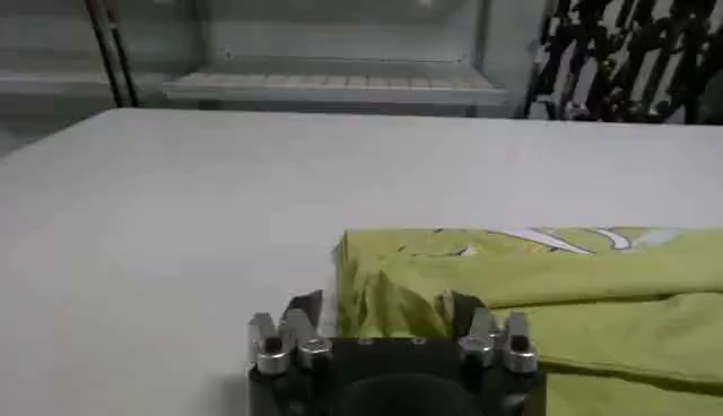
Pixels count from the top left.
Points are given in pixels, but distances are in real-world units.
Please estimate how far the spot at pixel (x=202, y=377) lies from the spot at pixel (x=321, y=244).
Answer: about 12.4 cm
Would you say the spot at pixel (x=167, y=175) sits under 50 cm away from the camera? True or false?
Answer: true
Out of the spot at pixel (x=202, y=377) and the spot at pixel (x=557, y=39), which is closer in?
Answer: the spot at pixel (x=202, y=377)
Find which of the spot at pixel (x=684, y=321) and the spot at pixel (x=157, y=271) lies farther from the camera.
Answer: the spot at pixel (x=157, y=271)
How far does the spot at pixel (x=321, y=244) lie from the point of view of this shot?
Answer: about 28.6 cm
